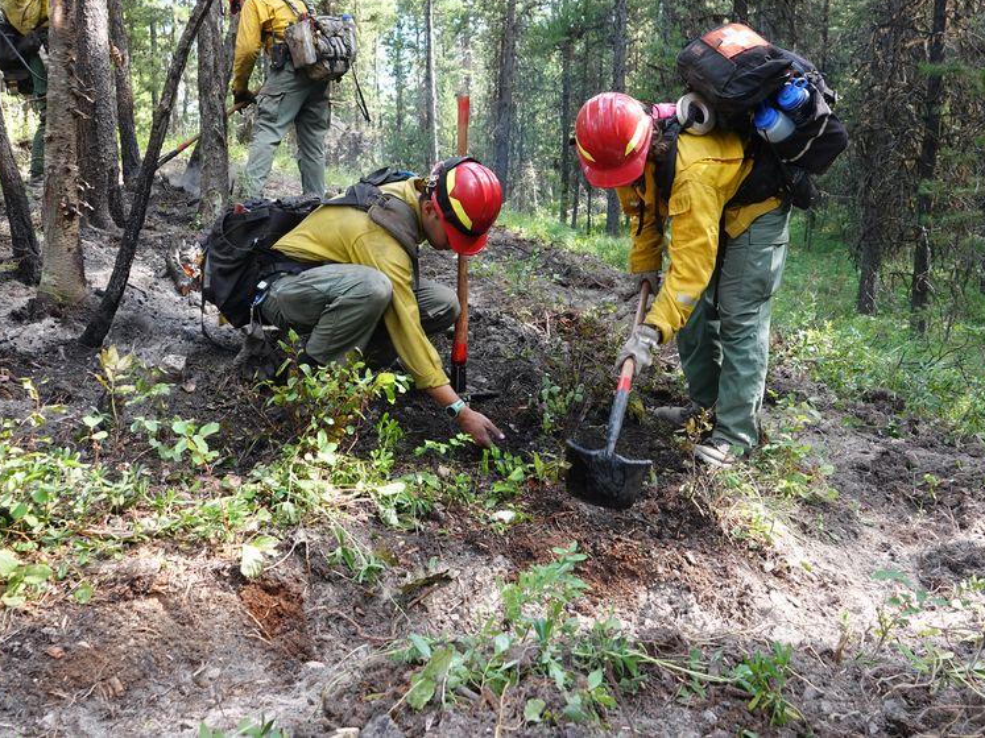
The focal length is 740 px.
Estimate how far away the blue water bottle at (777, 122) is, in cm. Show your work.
Edge pixels: (757, 111), (787, 138)
Real span ~ 19.2 cm
Span in the image = sqrt((787 - 757)**2 + (138 - 111)**2) = 40 px
Depth = focal length * real span / span in the image = 740 * 19.2 / 40 = 355.2 cm
